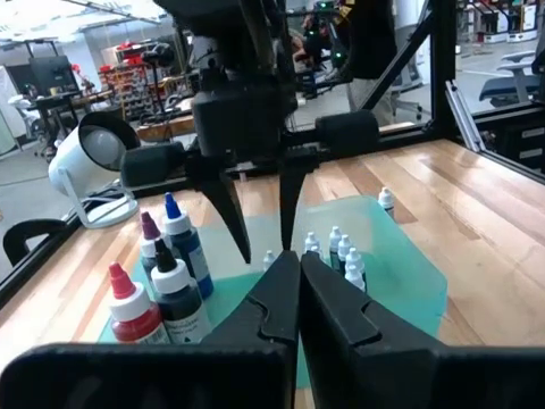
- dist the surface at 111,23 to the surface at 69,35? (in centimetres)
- 47.4 cm.
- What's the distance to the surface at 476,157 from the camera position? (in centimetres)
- 64.0 cm.
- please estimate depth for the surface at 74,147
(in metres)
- 0.600 m.
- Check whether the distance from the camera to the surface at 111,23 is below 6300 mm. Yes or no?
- Yes.
